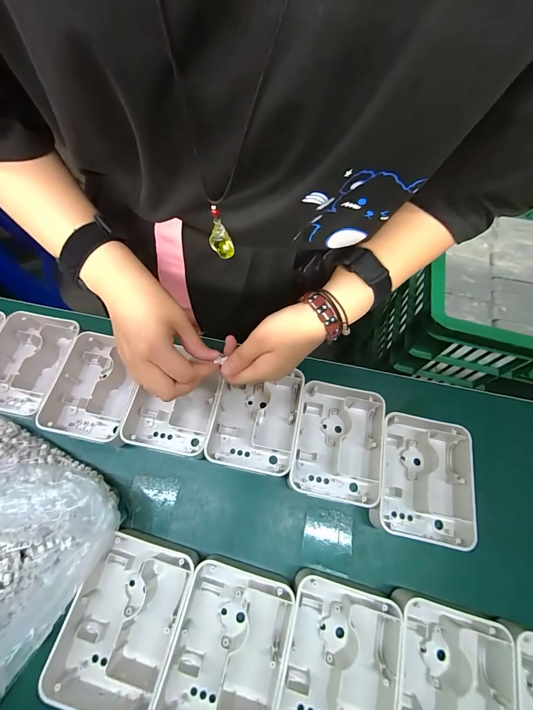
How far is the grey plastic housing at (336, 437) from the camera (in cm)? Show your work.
Edge pixels: (350, 388), (331, 501)
True size: about 13.5 cm
Size in pixels = sqrt((350 - 331)^2 + (501 - 388)^2) = 115 px
Focal length: about 320 px
Distance from the camera = focal length * true size / size in pixels = 320 * 13.5 / 115 = 37.6 cm
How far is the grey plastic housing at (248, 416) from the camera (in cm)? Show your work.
Edge pixels: (297, 369), (280, 476)
True size: about 13.2 cm
Size in pixels = sqrt((297 - 280)^2 + (476 - 369)^2) = 108 px
Distance from the camera = focal length * true size / size in pixels = 320 * 13.2 / 108 = 39.1 cm
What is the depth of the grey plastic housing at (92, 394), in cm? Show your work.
Edge pixels: (111, 337), (62, 434)
True size: about 13.7 cm
Size in pixels = sqrt((111 - 62)^2 + (434 - 337)^2) = 109 px
Distance from the camera = focal length * true size / size in pixels = 320 * 13.7 / 109 = 40.2 cm
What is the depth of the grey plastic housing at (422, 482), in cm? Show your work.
Edge pixels: (422, 417), (422, 541)
True size: about 14.1 cm
Size in pixels = 541 - 417 = 124 px
Distance from the camera = focal length * true size / size in pixels = 320 * 14.1 / 124 = 36.4 cm
